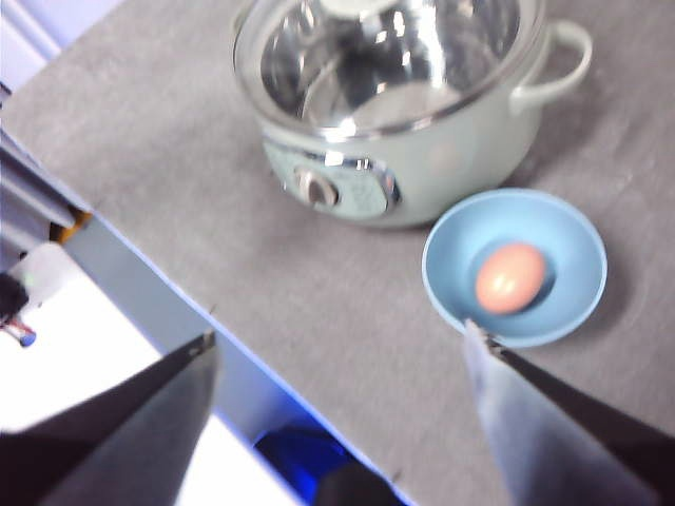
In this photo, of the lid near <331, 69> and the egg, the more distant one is the lid.
